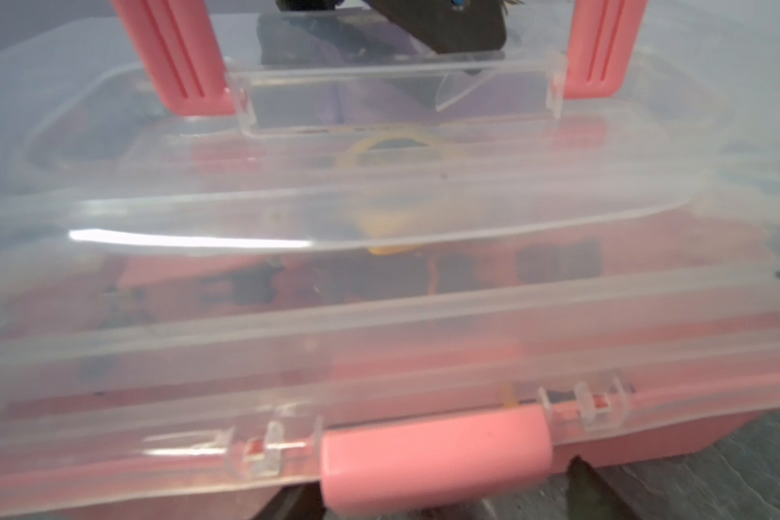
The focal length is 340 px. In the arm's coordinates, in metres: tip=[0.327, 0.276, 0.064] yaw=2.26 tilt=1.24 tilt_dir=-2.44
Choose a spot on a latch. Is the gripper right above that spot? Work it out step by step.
Latch: pixel (427, 448)
Where the gripper would land: (443, 486)
Error right in the image ≈ -0.003 m
Error up in the image ≈ -0.002 m
Image right, in the arm's axes = (cos(yaw), sin(yaw)) = (cos(2.26), sin(2.26)) = (-0.636, 0.772)
Image up, in the arm's axes = (-sin(yaw), cos(yaw)) = (-0.772, -0.636)
Move = error right × image right + error up × image up = -0.003 × (-0.636, 0.772) + (-0.002) × (-0.772, -0.636) = (0.003, -0.001) m
New position = tip + move = (0.327, 0.276) + (0.003, -0.001) = (0.330, 0.275) m
Distance to move = √(0.003² + (-0.001)²) = 0.003 m
Lined up (within 0.02 m)? 0.003 < 0.02, so yes
